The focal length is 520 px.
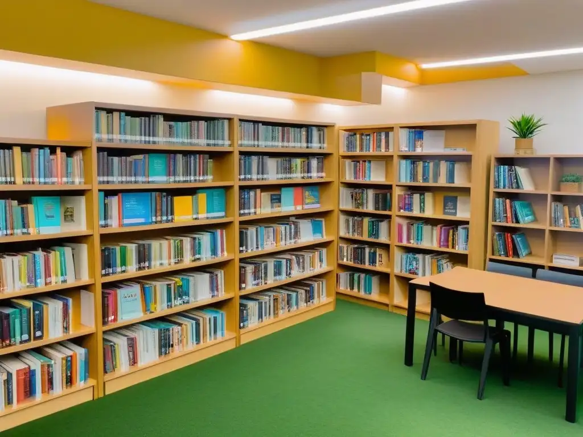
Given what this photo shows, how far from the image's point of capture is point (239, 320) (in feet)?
17.0

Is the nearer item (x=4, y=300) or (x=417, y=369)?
(x=4, y=300)

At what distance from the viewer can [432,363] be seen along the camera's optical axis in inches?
187

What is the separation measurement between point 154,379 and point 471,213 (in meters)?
3.69

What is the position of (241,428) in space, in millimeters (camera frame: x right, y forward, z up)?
(-344, 3600, -1450)

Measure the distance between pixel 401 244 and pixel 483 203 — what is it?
1.03 metres

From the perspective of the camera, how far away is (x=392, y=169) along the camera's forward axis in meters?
6.35

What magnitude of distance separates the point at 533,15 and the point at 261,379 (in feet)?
12.1

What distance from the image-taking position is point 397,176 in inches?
243

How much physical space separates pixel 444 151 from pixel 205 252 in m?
2.96

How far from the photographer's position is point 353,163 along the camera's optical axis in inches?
261

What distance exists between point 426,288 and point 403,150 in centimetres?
224

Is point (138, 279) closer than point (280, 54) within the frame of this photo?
Yes

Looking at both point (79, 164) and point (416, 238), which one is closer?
point (79, 164)

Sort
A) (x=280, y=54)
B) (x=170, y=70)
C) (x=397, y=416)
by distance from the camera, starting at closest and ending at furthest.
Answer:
(x=397, y=416)
(x=170, y=70)
(x=280, y=54)

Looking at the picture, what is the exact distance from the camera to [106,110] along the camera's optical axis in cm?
408

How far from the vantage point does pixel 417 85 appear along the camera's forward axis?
686cm

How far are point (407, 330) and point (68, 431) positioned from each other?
282cm

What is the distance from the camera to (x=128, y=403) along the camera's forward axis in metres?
3.96

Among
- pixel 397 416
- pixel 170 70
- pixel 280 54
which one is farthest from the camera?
pixel 280 54

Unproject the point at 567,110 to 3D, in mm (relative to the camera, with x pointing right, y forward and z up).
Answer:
(3119, 5887, 1226)

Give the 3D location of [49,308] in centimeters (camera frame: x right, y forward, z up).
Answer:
(-176, 379, -65)

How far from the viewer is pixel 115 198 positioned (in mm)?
4125
